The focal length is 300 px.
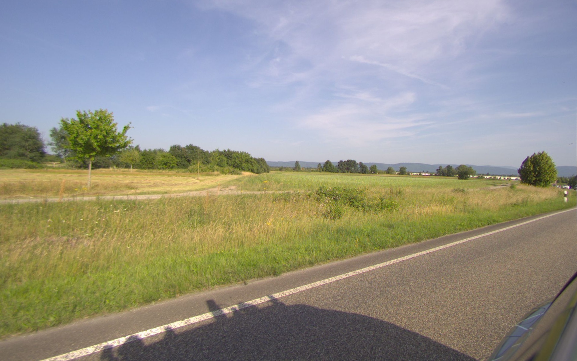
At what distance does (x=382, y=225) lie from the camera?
9762mm

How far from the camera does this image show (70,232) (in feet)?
23.7

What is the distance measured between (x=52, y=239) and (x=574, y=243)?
12483 millimetres

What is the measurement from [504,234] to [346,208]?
5.10 m

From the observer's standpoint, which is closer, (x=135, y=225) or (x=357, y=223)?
(x=135, y=225)

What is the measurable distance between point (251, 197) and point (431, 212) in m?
7.93

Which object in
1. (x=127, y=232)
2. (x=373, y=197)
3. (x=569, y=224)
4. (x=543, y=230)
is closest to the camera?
(x=127, y=232)

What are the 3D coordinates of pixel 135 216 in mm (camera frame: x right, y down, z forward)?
(-4274, 1091, 8557)

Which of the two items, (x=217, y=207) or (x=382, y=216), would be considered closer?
(x=217, y=207)

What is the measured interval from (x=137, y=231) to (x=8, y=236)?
8.51ft

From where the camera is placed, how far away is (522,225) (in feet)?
34.0

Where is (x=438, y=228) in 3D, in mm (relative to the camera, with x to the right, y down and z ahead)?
(4495, 1431, 8699)

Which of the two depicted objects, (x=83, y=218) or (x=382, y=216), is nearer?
(x=83, y=218)

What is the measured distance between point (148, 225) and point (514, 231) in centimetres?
1073

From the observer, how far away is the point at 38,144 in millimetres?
70577

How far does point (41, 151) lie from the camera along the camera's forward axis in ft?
247

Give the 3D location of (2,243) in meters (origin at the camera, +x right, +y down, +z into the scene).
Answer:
(-6.05, 1.37, 6.39)

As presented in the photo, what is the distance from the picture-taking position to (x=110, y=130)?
55.7 ft

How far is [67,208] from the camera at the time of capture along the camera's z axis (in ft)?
27.4

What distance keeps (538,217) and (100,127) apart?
21.5 m

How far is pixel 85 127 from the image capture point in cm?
1770

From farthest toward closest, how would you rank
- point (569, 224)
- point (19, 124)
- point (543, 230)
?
point (19, 124) > point (569, 224) > point (543, 230)

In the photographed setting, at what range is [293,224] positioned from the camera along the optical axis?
9.04 metres
